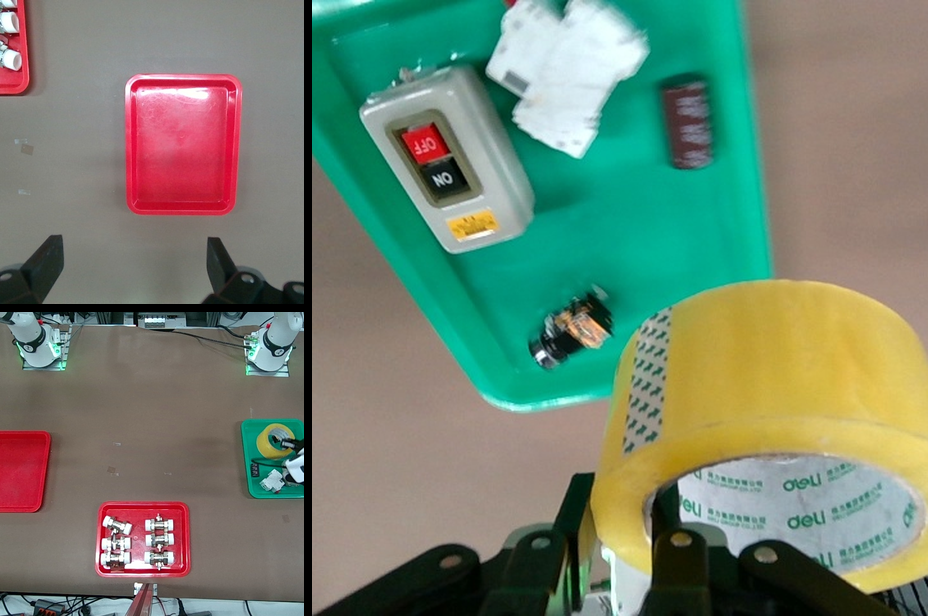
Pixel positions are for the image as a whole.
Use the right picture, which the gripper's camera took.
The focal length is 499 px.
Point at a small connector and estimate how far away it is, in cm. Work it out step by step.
Location: (573, 330)
Opposite edges: (531, 355), (608, 311)
Size in pixels = √((608 - 531)² + (355 - 311)²) = 89 px
Real size ≈ 7.3 cm
Depth = focal length · real size / size in pixels = 499 · 7.3 / 89 = 40.9 cm
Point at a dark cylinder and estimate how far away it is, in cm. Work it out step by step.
Location: (686, 122)
Opposite edges: (681, 75), (693, 169)
Size in pixels = √((693 - 681)² + (169 - 75)²) = 95 px
Real size ≈ 5.5 cm
Depth = focal length · real size / size in pixels = 499 · 5.5 / 95 = 28.9 cm
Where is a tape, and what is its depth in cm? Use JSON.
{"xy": [794, 385], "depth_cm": 11.1}
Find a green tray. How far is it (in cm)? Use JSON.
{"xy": [626, 219], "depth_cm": 36.5}
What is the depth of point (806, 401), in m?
0.108
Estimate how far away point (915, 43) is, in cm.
29.5
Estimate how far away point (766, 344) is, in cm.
12.0
